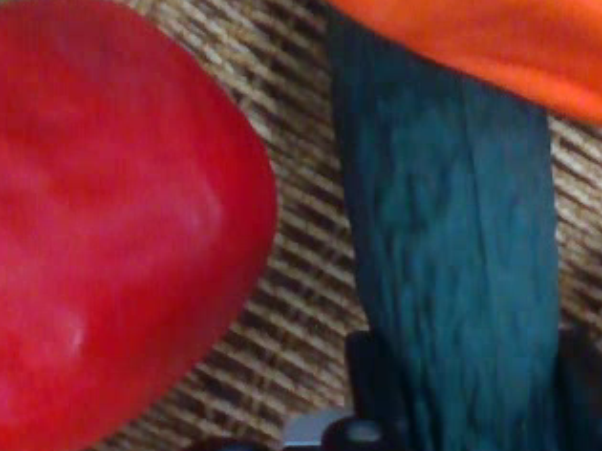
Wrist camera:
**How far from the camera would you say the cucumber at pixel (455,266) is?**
~17.5 cm.

